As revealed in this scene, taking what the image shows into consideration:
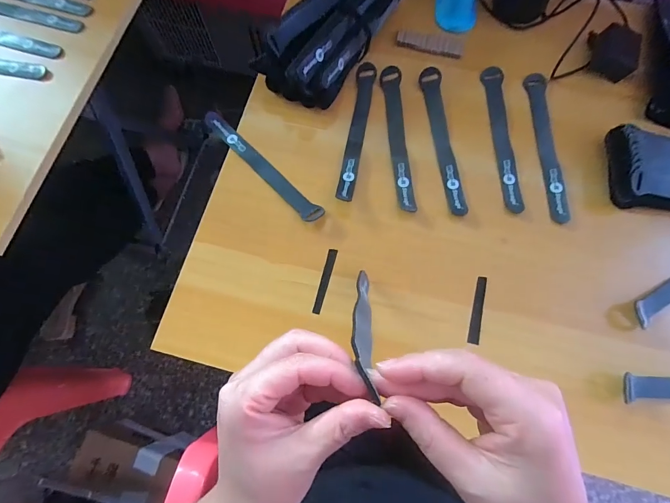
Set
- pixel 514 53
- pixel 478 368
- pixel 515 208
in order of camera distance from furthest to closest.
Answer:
1. pixel 514 53
2. pixel 515 208
3. pixel 478 368

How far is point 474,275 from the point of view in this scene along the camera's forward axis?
1.241 ft

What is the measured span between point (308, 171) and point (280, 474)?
33.3 cm

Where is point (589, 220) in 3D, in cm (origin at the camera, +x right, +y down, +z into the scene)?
(29.3, -3.6, 40.1)

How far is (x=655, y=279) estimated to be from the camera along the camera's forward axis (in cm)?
38.6

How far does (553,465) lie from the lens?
152mm

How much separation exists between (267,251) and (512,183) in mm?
297

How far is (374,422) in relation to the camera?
0.172 m

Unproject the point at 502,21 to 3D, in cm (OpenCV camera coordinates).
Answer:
(25.1, -34.5, 52.3)

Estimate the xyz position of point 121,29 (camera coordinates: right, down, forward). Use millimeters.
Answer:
(-297, -307, 483)

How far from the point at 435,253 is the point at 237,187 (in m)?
0.242

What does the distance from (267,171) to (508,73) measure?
355mm

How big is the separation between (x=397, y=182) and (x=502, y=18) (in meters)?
0.339

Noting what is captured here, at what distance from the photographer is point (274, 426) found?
0.600 feet

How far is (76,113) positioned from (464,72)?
499 mm

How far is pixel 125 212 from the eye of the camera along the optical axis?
2.466ft

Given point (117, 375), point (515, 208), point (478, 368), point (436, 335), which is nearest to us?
point (478, 368)

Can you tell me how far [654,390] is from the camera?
32.3 centimetres

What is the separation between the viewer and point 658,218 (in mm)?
410

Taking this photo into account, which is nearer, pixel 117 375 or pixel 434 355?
pixel 434 355

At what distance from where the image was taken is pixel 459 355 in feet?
0.539

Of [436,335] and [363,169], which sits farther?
[363,169]

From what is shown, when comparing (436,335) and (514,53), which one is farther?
(514,53)
